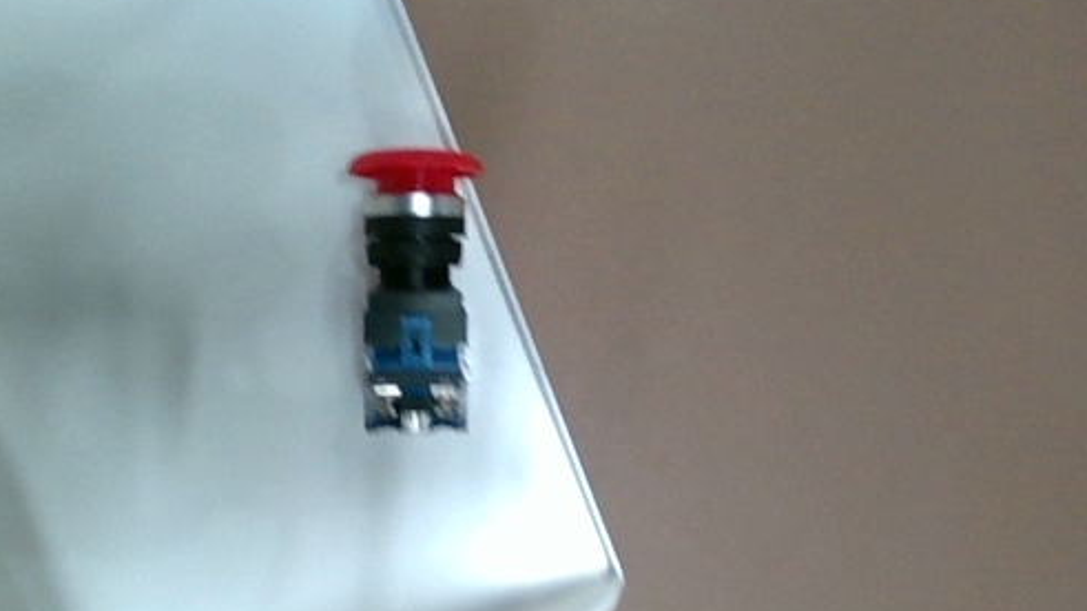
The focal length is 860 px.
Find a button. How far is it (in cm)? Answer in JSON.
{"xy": [415, 297], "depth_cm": 24.0}
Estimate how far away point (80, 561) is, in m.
0.28
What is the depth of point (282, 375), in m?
0.28
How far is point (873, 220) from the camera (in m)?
0.42
